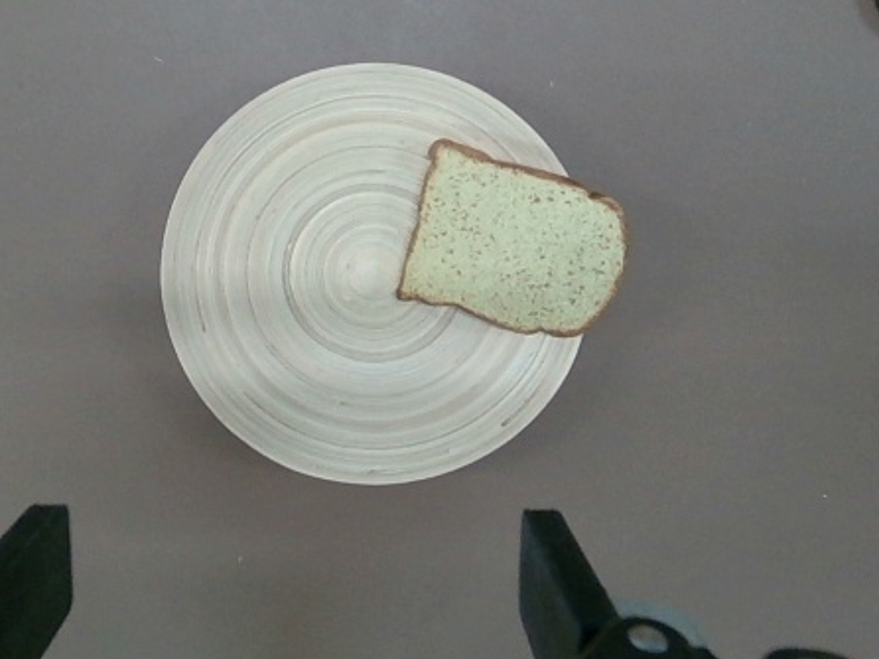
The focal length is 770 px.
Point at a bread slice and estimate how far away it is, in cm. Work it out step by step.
Location: (519, 247)
Opposite edges: (419, 218), (619, 275)
Span in pixels = sqrt((619 - 419)**2 + (275 - 218)**2) = 208 px
True span ~ 13.8 cm
Distance = focal length * true span / span in pixels = 770 * 13.8 / 208 = 51.1 cm
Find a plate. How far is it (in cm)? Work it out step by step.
Location: (351, 383)
Opposite edges: (349, 65), (384, 482)
Span in pixels = sqrt((384 - 349)**2 + (482 - 65)**2) = 418 px
True span ~ 29.7 cm
Distance = focal length * true span / span in pixels = 770 * 29.7 / 418 = 54.7 cm
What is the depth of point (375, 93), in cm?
52.1
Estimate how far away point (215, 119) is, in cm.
55.7
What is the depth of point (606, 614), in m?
0.115
